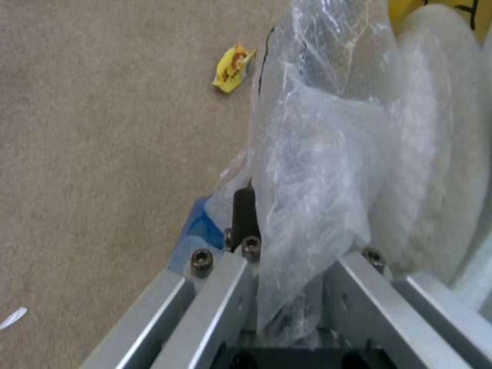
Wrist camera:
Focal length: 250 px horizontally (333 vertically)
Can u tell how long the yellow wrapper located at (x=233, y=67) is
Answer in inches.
3.5 in
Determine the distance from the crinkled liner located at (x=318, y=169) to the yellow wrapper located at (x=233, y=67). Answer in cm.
41.0 cm
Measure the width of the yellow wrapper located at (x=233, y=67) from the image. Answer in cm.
5.3 cm
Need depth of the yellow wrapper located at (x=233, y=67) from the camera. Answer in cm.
47.0 cm
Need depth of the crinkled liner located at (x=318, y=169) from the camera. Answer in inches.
3.8 in
